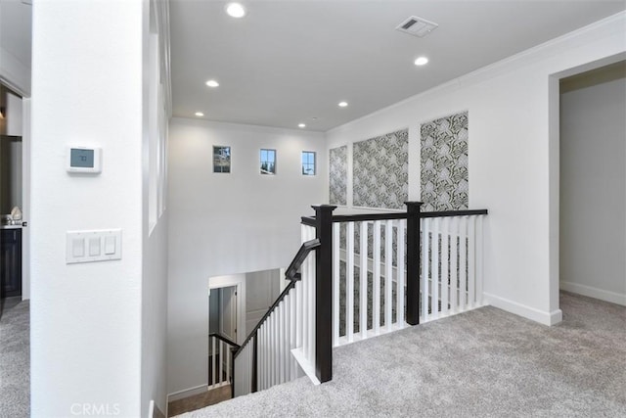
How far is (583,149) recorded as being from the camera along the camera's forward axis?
3490mm

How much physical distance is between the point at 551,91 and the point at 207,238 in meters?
5.40

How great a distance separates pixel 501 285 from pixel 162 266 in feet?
12.6

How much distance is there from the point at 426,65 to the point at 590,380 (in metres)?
2.98

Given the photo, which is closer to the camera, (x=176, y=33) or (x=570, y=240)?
(x=176, y=33)

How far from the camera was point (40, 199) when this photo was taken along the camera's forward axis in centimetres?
108

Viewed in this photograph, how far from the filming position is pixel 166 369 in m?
4.97

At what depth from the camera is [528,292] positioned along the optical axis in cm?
282

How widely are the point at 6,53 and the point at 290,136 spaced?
4.36 m

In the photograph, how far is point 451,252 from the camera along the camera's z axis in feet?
9.56

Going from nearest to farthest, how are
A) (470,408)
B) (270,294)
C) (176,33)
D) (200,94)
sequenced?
(470,408), (176,33), (200,94), (270,294)

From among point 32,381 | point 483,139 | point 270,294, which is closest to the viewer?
point 32,381

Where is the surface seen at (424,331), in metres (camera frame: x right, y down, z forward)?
(0.96, 1.05, 2.53)

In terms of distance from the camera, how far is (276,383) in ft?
8.63

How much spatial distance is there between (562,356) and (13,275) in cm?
492

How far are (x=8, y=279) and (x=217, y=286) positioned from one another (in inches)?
153

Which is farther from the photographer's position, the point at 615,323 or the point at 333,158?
the point at 333,158

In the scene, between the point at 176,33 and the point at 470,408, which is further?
the point at 176,33

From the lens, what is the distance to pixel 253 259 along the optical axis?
6.03 m

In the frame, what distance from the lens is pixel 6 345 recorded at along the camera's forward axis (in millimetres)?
2221

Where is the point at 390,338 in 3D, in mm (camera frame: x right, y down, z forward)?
(640, 1062, 2416)

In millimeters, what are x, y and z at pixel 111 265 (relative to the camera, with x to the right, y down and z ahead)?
(-806, 227, 1177)

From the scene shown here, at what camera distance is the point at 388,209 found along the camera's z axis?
4.75m
